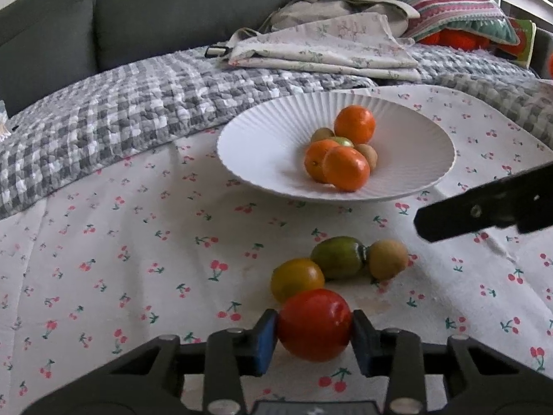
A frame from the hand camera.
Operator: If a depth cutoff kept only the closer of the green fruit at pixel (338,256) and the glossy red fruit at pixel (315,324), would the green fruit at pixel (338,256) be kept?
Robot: no
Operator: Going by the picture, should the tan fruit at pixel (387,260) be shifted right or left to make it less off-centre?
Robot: left
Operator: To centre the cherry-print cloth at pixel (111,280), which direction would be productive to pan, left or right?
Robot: left
